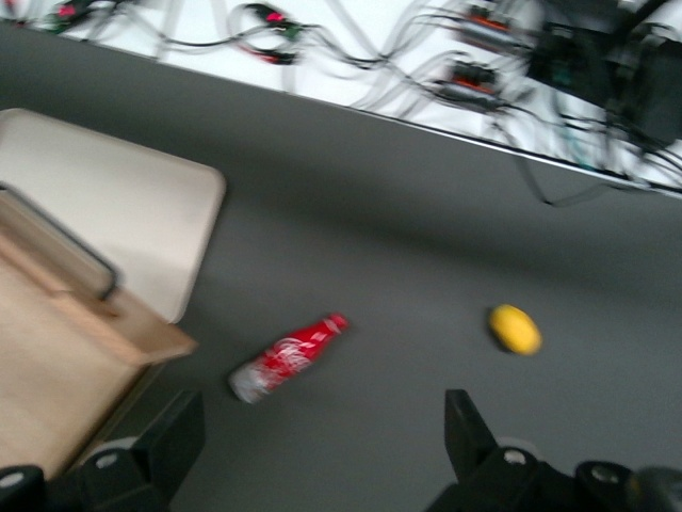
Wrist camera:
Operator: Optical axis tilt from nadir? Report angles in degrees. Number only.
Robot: 5
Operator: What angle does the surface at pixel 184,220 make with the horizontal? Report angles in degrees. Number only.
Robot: 0
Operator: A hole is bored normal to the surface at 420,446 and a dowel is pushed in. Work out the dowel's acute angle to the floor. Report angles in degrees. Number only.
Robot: 90
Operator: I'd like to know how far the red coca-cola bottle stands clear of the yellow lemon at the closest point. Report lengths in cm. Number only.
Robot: 24
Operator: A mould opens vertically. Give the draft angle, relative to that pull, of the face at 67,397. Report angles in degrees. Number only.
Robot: 86
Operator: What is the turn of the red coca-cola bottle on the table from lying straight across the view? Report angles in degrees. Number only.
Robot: 34
